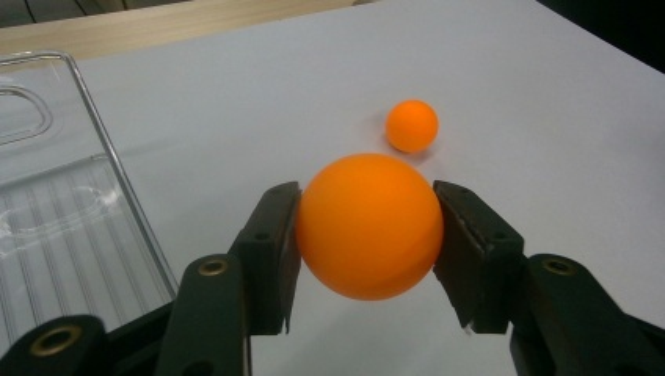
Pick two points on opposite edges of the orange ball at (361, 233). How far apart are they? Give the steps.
Physical size ≈ 3.3 cm
Edges: (318, 277), (419, 176)
Apparent size = √((419 − 318)² + (277 − 176)²) = 143 px
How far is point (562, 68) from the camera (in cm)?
39.9
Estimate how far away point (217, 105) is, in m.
0.264
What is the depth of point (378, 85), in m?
0.316
